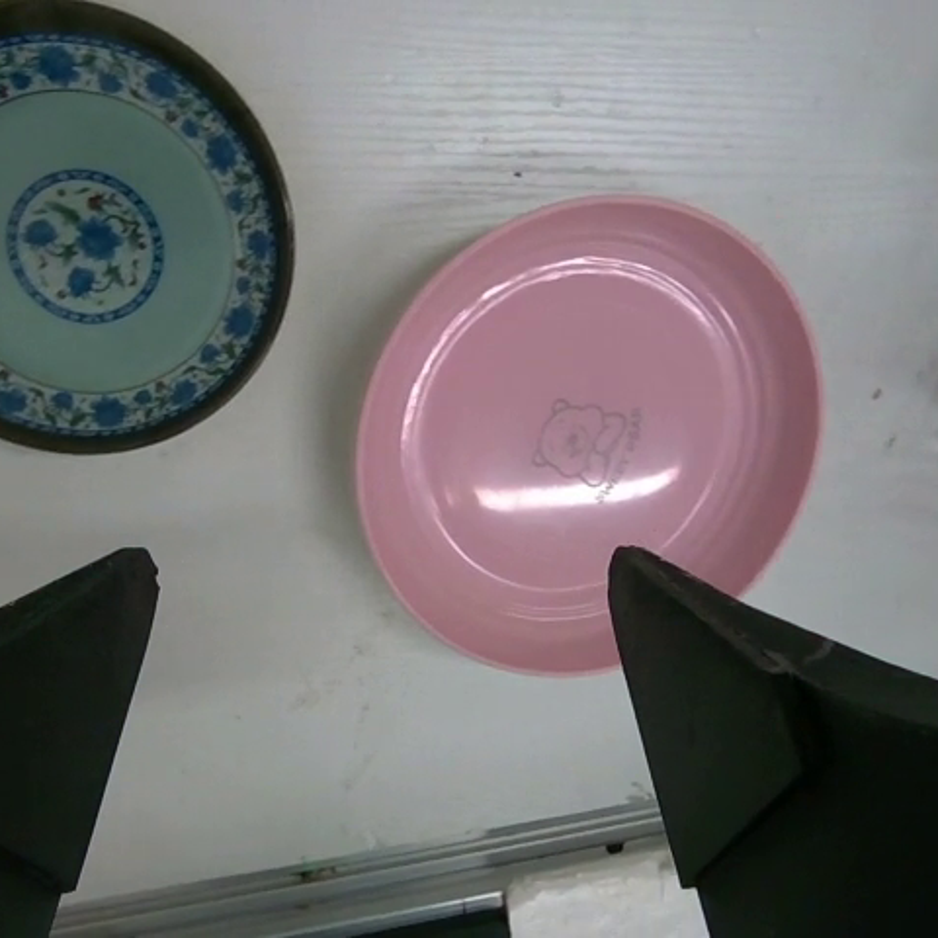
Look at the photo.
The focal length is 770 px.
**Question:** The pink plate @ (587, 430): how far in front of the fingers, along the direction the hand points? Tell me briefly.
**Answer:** About 14.3 cm.

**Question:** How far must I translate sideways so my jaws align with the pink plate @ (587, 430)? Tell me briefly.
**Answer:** Something like 8.5 cm right.

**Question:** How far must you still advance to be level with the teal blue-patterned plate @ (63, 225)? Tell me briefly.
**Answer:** Around 16.1 cm forward.

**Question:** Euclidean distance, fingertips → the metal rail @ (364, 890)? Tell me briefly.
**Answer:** Looks like 30.0 cm.

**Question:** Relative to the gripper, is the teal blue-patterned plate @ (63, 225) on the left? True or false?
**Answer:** true

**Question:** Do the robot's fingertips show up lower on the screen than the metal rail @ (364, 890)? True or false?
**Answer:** False.

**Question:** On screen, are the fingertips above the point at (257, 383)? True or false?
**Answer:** False.

